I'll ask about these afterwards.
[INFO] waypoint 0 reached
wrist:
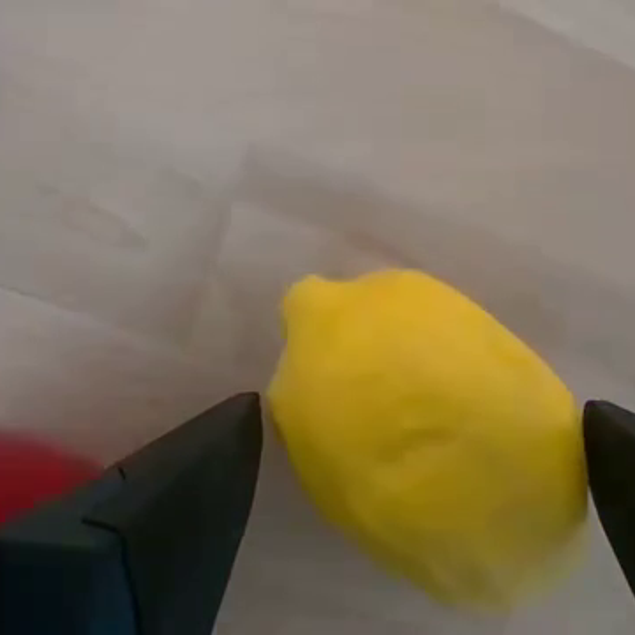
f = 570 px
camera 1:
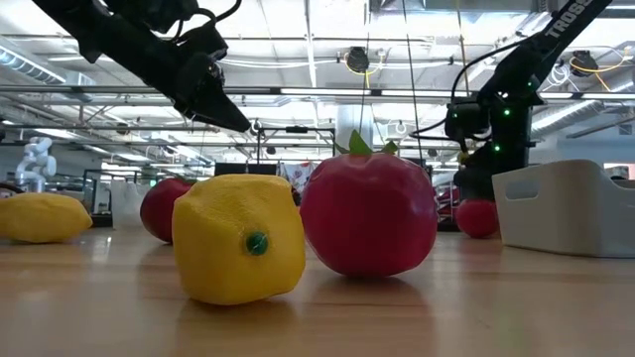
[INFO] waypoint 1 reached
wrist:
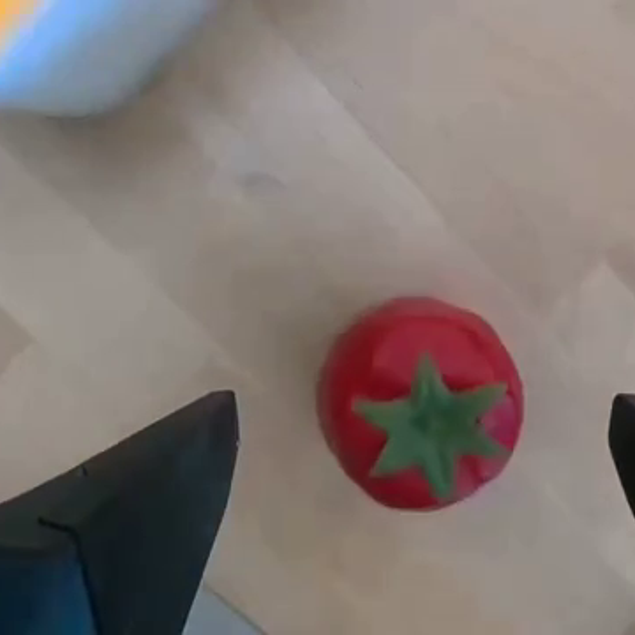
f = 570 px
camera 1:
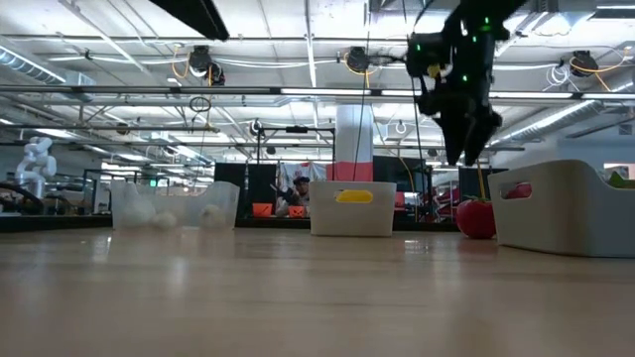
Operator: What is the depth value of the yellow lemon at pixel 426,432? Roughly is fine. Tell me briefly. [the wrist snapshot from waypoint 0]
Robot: Roughly 95 millimeters from the viewpoint.
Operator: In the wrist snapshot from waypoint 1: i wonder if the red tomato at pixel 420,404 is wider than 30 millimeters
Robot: Yes.
